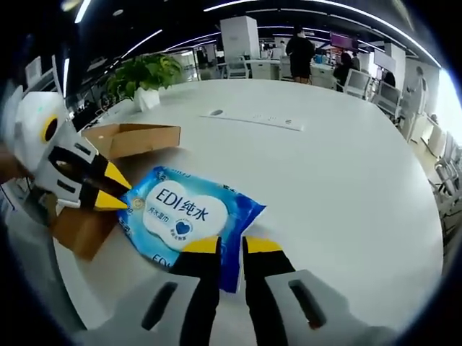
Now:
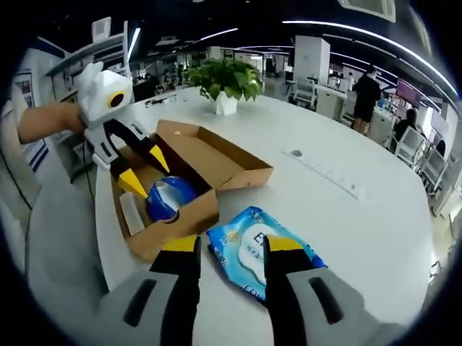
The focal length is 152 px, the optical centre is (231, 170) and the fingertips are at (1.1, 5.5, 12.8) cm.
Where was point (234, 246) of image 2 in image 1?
[140, 213]
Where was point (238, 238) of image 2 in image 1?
[143, 203]
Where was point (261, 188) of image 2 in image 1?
[177, 152]
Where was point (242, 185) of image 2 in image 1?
[143, 150]
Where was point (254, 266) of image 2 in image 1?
[159, 229]
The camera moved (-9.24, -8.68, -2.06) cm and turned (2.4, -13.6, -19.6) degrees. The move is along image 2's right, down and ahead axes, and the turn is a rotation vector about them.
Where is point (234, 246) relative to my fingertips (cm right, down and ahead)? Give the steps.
Match in image 1: (140, 213)
Lens distortion: too large to triangulate
Depth ~ 20.2 cm
Right of the camera ~ 0.5 cm
Down from the camera ~ 11.2 cm
From the fingertips = (right, down, depth) - fingertips = (0.5, 11.2, 20.2) - (1.1, 5.5, 12.8) = (-0.6, 5.7, 7.4) cm
Would closing now pinch that exact spot? no
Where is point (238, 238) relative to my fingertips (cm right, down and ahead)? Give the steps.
Match in image 1: (143, 203)
Lens distortion: too large to triangulate
Depth ~ 21.3 cm
Right of the camera ~ 1.1 cm
Down from the camera ~ 10.2 cm
From the fingertips = (right, down, depth) - fingertips = (1.1, 10.2, 21.3) - (1.1, 5.5, 12.8) = (0.0, 4.7, 8.5) cm
Would closing now pinch that exact spot? no
